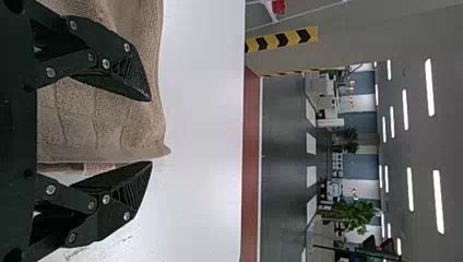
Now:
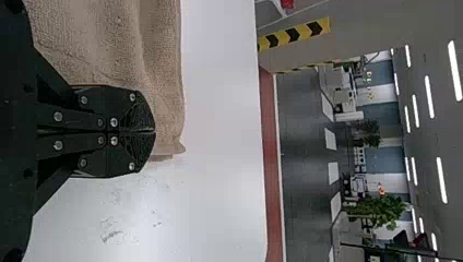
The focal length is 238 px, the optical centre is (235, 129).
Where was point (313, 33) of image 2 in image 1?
[302, 40]
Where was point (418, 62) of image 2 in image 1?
[398, 76]
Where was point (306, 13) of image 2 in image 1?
[297, 20]
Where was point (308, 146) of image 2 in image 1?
[289, 150]
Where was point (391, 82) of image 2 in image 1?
[372, 92]
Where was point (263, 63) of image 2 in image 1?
[252, 66]
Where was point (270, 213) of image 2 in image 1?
[247, 214]
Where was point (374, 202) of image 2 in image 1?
[347, 207]
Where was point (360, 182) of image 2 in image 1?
[336, 187]
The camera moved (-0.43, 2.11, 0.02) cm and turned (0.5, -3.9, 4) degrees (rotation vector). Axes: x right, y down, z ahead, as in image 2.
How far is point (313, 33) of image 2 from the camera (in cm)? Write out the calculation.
Match in image 1: (302, 40)
Lens distortion: small
Corrected for the turn = (302, 40) rotated by (-0.5, 3.9, -4) degrees = (313, 35)
Parallax in y = 35 - 33 = 2 px, too small to triangulate
Estimated depth ≈ 199.8 cm
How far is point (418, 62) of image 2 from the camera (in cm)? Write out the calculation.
Match in image 1: (398, 76)
Lens distortion: small
Corrected for the turn = (398, 76) rotated by (-0.5, 3.9, -4) degrees = (418, 63)
Parallax in y = 63 - 62 = 1 px, too small to triangulate
Estimated depth ≈ 780.3 cm
